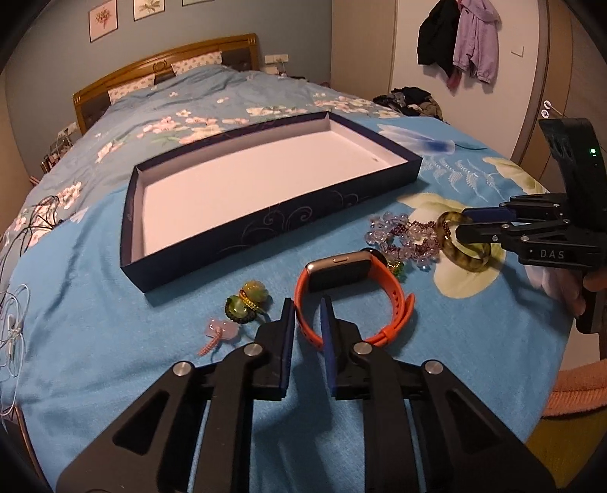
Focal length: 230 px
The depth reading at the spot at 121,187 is 25 cm.
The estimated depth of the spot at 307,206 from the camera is 18 cm.
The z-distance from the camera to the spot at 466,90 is 102 cm.
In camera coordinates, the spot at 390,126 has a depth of 37 cm.
